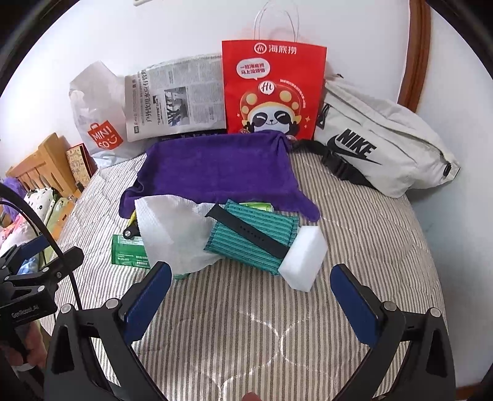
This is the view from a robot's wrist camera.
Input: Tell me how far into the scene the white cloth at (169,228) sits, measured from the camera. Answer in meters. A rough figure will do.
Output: Roughly 0.23 meters.
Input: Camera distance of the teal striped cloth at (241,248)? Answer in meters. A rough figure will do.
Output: Estimated at 0.26 meters.
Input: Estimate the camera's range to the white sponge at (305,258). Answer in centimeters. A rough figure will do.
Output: 23 centimeters or so.
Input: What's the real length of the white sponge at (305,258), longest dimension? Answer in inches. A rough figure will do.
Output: Best guess, 4 inches.
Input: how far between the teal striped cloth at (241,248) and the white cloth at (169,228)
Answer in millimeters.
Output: About 101 millimeters, straight-line.
